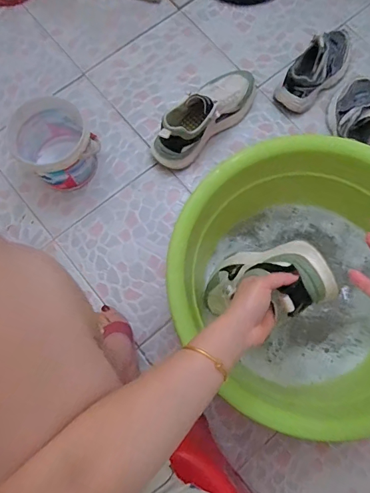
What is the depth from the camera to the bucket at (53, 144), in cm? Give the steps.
Edges: (53, 97), (54, 189)
True size across the line of sight ~ 18.8 cm
Size in pixels = sqrt((54 - 53)**2 + (189 - 97)**2) = 92 px
Focal length ~ 390 px
Depth = focal length * true size / size in pixels = 390 * 18.8 / 92 = 79.7 cm
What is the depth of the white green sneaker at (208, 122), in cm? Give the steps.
Edges: (154, 159), (252, 74)
True size across the line of sight ~ 28.0 cm
Size in pixels = sqrt((252 - 154)**2 + (159 - 74)**2) = 130 px
Depth = focal length * true size / size in pixels = 390 * 28.0 / 130 = 84.0 cm
